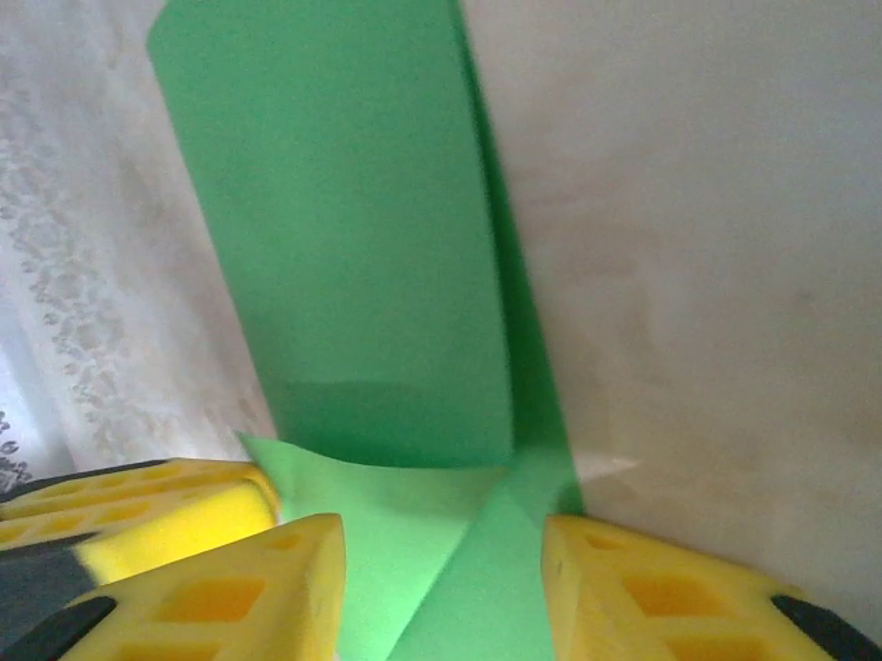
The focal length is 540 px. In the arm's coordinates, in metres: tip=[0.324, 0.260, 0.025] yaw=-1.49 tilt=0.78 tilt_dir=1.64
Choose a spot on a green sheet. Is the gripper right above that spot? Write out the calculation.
Green sheet: at (332, 127)
Spot straight below the gripper: (493, 503)
Error right in the image ≈ -0.042 m
Error up in the image ≈ 0.065 m
Image right, in the arm's axes = (cos(yaw), sin(yaw)) = (cos(-1.49), sin(-1.49)) = (0.081, -0.997)
Image up, in the arm's axes = (-sin(yaw), cos(yaw)) = (0.997, 0.081)
Move = error right × image right + error up × image up = -0.042 × (0.081, -0.997) + 0.065 × (0.997, 0.081) = (0.061, 0.047) m
Goal = tip + move = (0.324, 0.260) + (0.061, 0.047) = (0.385, 0.307) m
Length of the move = √(0.061² + 0.047²) = 0.077 m
Lined up (within 0.02 m)? 0.077 ≥ 0.02, so no
